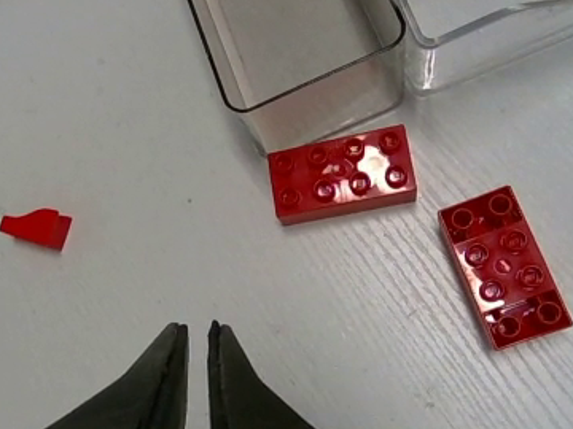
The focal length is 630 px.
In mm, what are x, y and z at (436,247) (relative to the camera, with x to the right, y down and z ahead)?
(68, 15, 292)

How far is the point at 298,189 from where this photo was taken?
29.0cm

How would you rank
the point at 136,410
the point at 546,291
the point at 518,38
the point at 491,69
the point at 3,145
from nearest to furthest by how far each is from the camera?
the point at 136,410
the point at 546,291
the point at 518,38
the point at 491,69
the point at 3,145

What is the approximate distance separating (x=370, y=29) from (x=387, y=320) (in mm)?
146

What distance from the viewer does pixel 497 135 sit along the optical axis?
30.0cm

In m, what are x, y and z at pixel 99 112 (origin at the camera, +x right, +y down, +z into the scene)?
(-0.104, -0.057, 0.344)

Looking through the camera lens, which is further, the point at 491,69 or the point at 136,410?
the point at 491,69

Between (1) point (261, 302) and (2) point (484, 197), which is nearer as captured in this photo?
(2) point (484, 197)

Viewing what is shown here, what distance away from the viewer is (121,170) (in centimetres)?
33.1

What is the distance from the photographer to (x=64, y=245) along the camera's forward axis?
327mm

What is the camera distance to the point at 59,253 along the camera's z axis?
32.6 cm

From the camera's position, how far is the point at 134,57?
1.141 ft

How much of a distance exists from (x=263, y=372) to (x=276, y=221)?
20.1cm

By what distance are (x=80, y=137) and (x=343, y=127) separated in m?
0.144

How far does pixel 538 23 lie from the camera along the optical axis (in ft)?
0.891

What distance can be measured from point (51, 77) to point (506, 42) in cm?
24.0

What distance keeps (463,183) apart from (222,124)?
0.403 feet

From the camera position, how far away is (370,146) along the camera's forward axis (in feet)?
0.955

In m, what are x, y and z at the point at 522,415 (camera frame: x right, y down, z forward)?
(0.100, 0.085, 0.267)

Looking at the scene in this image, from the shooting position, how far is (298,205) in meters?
0.290

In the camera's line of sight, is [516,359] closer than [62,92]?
Yes

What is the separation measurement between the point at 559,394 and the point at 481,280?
59 millimetres

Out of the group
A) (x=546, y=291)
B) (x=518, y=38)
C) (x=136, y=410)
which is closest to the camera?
(x=136, y=410)
